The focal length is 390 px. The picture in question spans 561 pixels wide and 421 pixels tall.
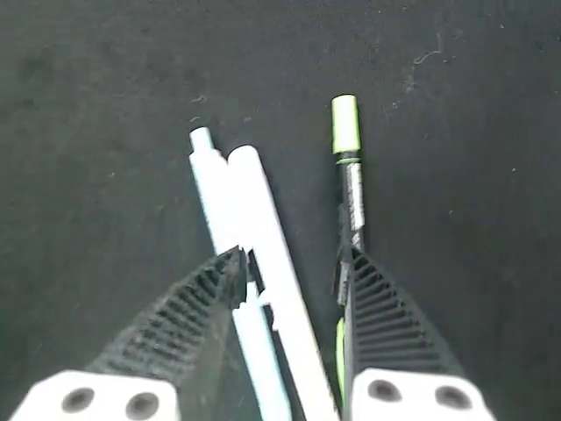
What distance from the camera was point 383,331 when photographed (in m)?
0.095

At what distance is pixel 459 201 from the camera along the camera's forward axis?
0.621 ft

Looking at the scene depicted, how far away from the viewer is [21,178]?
0.602 ft

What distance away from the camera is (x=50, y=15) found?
190 mm

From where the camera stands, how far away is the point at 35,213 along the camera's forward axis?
18.3cm

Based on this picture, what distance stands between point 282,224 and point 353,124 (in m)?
0.057

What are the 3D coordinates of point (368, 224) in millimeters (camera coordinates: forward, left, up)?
(187, -38, -6)

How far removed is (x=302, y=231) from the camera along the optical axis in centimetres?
18.5

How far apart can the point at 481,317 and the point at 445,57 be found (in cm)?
12.5

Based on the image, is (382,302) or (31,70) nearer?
(382,302)

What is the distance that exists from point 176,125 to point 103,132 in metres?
0.034

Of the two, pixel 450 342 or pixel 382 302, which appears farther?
pixel 450 342

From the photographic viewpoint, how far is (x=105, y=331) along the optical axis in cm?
18.0

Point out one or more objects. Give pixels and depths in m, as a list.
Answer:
- lime-green cap (346,125): 0.183 m

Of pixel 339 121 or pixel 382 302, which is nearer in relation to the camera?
pixel 382 302

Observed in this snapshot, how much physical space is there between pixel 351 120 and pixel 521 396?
0.151m

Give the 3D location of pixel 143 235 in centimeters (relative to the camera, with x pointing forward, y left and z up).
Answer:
(18.3, 6.7, -1.1)

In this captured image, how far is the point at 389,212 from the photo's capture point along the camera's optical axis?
0.615 feet
